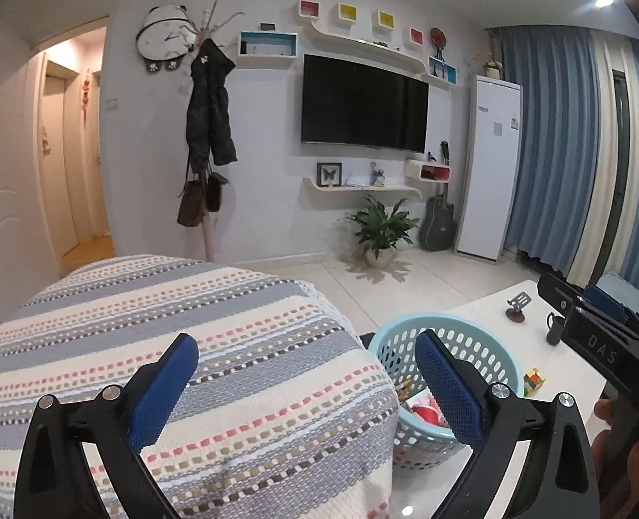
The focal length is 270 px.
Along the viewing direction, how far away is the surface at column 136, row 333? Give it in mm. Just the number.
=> 271
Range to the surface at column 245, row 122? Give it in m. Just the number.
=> 1.512
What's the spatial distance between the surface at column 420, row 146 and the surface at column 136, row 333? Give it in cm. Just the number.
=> 226.0
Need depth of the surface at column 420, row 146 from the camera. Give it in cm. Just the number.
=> 199.1
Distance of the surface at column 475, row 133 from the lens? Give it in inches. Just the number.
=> 75.2
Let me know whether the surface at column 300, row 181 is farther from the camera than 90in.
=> no
